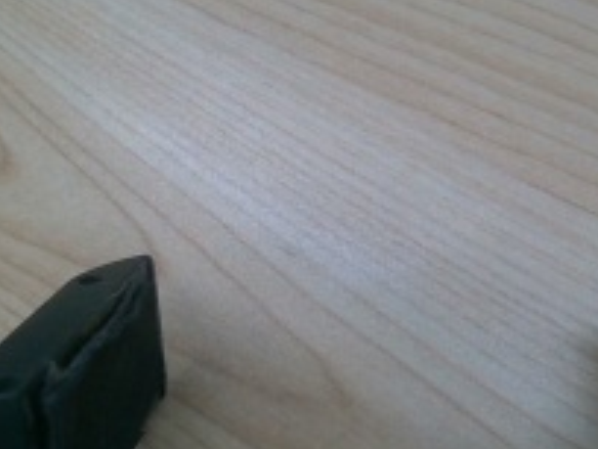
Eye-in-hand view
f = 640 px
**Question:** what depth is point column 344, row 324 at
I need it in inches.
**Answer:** 4.7in from the camera.

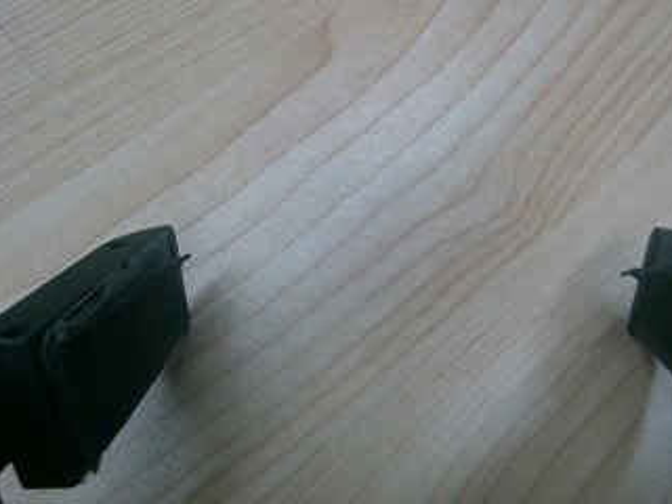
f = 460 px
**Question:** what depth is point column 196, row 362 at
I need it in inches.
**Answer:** 3.8in from the camera.

